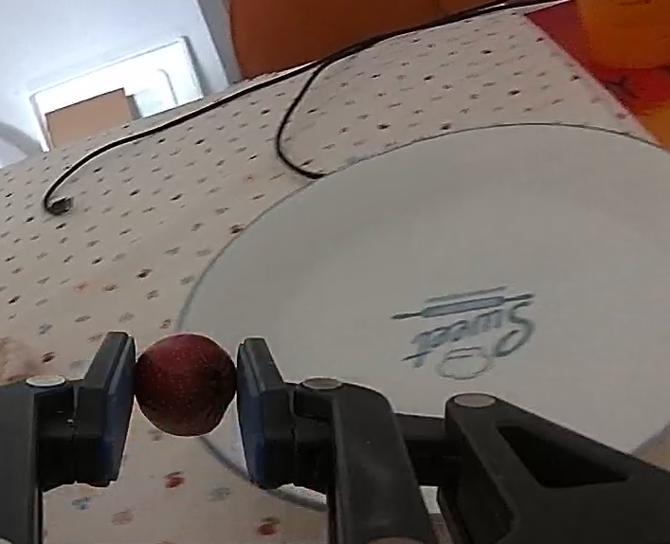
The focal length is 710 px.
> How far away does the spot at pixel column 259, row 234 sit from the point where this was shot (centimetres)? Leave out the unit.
30.7
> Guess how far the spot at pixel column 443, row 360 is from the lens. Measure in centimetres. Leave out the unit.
26.0
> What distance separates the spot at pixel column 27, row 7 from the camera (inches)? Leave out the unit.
65.0
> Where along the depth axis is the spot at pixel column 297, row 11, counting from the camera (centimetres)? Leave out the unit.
73.6
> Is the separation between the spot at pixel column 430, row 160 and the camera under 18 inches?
Yep.
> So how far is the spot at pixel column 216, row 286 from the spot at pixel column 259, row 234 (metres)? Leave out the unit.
0.036
